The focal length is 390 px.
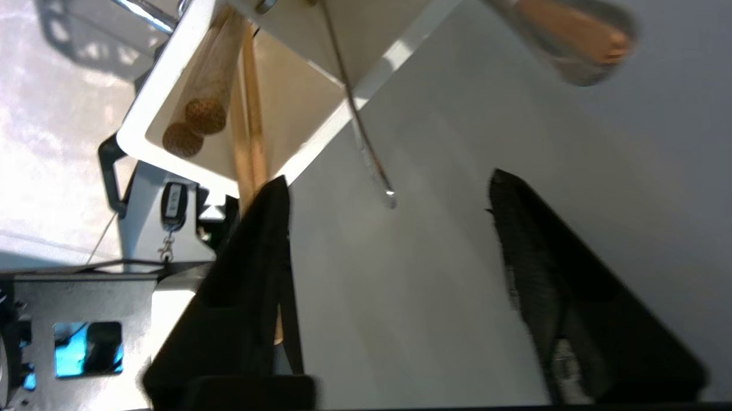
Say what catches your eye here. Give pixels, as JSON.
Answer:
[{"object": "spoon", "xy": [368, 150]}, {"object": "chopsticks", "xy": [249, 139]}]

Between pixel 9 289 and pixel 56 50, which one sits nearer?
pixel 9 289

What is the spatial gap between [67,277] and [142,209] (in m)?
0.299

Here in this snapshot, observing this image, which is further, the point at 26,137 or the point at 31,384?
the point at 26,137

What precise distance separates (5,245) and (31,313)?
2.669ft

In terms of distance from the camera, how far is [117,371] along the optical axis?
366mm

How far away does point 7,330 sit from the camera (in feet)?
1.079

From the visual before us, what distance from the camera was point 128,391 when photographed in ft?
1.216

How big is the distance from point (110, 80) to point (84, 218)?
0.372 meters

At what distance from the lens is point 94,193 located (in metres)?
0.866

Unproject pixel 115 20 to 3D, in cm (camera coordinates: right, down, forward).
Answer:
(-44.5, -32.7, 67.1)

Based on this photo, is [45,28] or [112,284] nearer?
[112,284]

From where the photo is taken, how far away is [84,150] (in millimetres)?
800

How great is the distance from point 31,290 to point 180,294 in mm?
123

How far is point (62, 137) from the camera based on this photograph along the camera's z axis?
77.7 cm

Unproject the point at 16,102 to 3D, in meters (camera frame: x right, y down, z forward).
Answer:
(-0.668, -0.197, 0.720)

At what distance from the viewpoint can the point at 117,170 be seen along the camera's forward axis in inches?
23.89

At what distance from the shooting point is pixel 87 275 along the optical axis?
0.351 m
